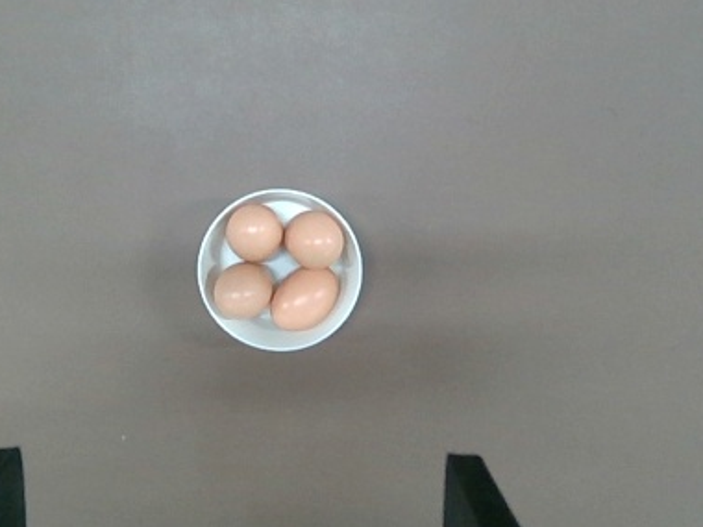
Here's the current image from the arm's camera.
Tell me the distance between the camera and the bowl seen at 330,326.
53.1 cm
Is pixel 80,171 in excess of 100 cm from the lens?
No
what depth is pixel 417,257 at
56.8 cm
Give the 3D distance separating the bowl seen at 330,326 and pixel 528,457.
20.4 cm
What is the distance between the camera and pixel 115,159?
53.6 cm
